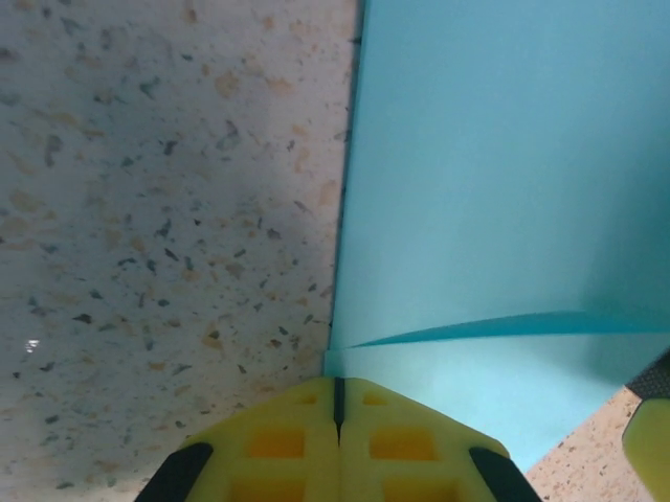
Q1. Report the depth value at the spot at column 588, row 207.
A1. About 4.1 in

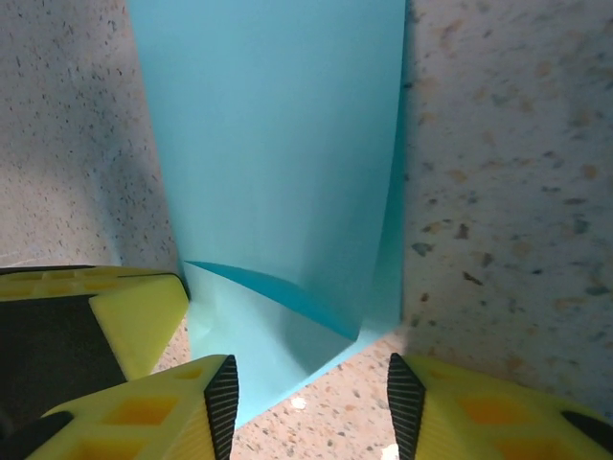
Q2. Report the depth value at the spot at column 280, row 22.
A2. About 3.5 in

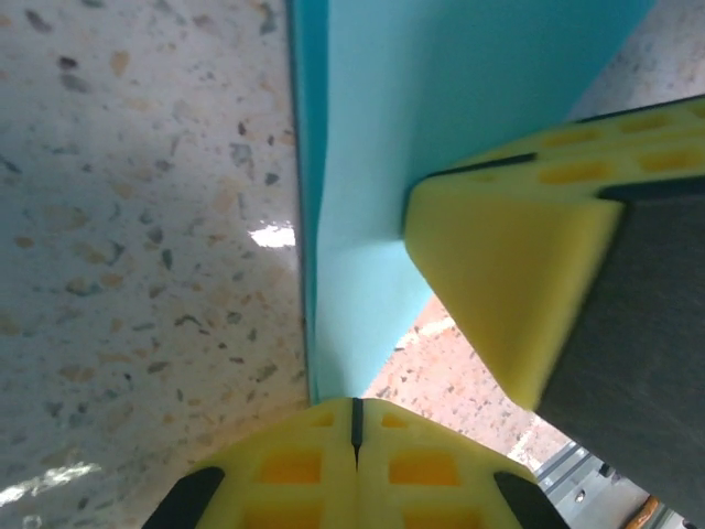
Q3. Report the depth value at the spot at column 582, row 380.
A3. About 2.4 in

